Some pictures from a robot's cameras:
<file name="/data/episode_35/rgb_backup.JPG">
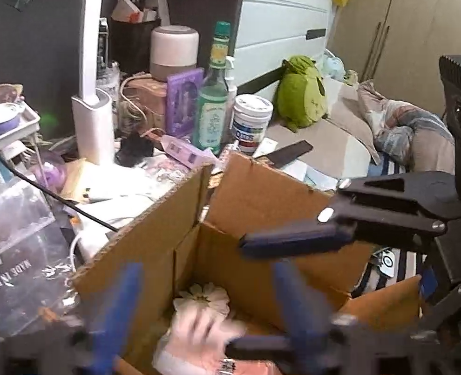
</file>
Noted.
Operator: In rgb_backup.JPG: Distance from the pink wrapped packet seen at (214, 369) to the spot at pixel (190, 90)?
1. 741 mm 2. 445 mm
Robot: 2
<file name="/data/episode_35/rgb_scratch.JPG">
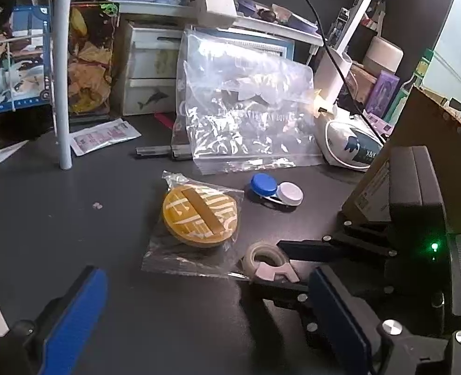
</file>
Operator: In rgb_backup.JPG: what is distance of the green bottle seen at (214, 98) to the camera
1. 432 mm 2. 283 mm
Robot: 1
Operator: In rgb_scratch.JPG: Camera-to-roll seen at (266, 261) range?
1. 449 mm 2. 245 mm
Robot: 2
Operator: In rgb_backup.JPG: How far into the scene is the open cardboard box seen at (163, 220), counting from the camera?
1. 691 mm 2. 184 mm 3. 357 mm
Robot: 2
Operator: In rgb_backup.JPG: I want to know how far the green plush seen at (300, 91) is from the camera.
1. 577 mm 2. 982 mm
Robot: 2
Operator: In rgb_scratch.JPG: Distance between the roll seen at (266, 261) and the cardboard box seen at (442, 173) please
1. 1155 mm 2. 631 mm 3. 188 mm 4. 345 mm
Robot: 3
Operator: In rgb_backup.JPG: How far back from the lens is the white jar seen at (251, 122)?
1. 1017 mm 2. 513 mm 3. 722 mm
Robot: 2
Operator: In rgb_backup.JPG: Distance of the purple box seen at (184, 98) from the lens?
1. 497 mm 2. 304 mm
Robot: 1
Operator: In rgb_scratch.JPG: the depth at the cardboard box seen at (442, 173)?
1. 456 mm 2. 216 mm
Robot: 2
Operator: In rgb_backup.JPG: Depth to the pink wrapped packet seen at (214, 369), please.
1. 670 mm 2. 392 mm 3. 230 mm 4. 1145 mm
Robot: 3
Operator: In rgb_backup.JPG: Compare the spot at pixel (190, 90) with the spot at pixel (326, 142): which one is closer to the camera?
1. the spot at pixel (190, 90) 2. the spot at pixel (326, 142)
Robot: 1
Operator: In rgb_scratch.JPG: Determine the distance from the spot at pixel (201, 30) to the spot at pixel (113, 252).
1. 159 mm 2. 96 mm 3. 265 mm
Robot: 3
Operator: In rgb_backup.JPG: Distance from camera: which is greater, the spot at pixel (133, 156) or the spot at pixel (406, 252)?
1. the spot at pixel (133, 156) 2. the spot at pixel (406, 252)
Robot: 2
